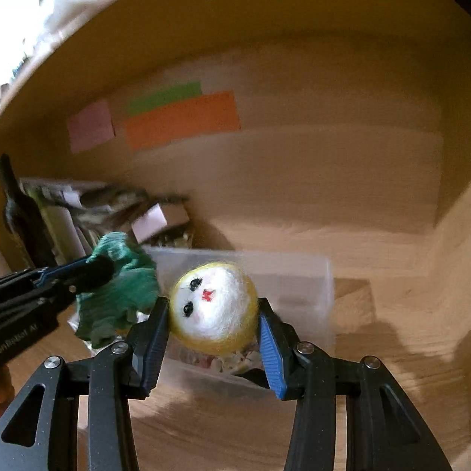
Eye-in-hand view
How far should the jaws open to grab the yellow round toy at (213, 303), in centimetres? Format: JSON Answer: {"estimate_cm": 4.2}
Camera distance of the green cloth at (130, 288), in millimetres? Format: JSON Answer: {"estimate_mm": 142}
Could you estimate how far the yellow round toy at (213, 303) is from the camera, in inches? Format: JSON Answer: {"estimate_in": 3.8}
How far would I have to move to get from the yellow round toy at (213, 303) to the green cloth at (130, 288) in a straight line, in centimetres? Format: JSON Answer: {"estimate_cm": 6.9}
